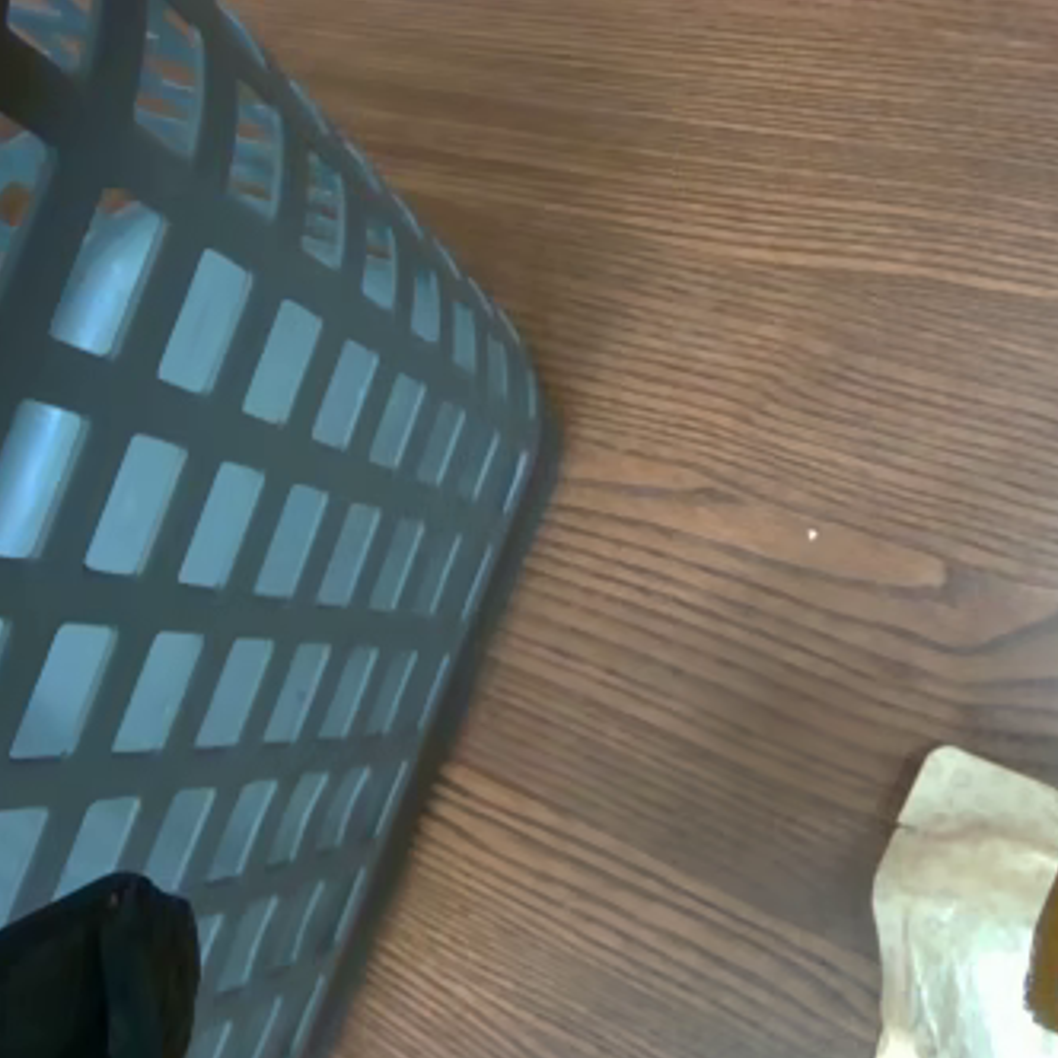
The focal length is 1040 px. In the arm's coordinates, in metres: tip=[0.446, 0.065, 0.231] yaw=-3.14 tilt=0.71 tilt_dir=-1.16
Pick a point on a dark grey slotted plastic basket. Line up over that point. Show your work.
Dark grey slotted plastic basket: pixel (109, 441)
Where the gripper would land: (908, 823)
Gap right in the image ~ -0.114 m
Gap up in the image ~ 0.069 m
Image right, in the arm's axes = (cos(yaw), sin(yaw)) = (cos(-3.14), sin(-3.14)) = (-1.000, -0.002)
Image up, in the arm's axes = (-sin(yaw), cos(yaw)) = (0.002, -1.000)
Move = gap right * image right + gap up * image up = -0.114 * (-1.000, -0.002) + 0.069 * (0.002, -1.000) = (0.114, -0.069) m
New position = tip + move = (0.446, 0.065) + (0.114, -0.069) = (0.560, -0.004) m
Distance to move = sqrt(0.114**2 + (-0.069)**2) = 0.133 m
Lined up before moving (within 0.02 m)? 0.133 >= 0.02, so no
